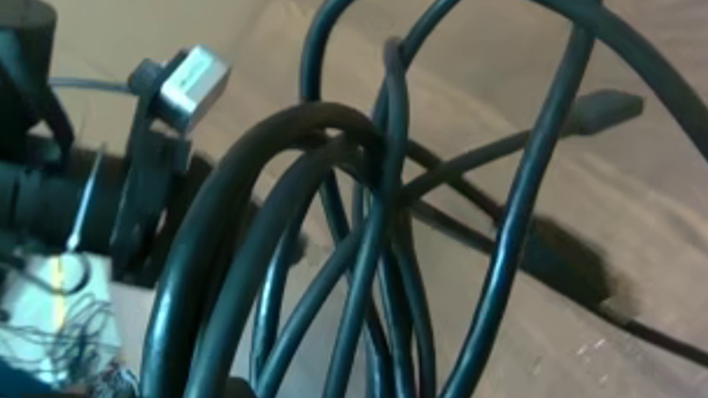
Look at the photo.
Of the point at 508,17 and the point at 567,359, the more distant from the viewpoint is the point at 508,17.
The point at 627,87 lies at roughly 0.514 m from the camera.
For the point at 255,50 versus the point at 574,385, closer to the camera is the point at 574,385.
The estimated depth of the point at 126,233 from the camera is 0.365 m.
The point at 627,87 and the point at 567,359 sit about 0.180 m from each other.
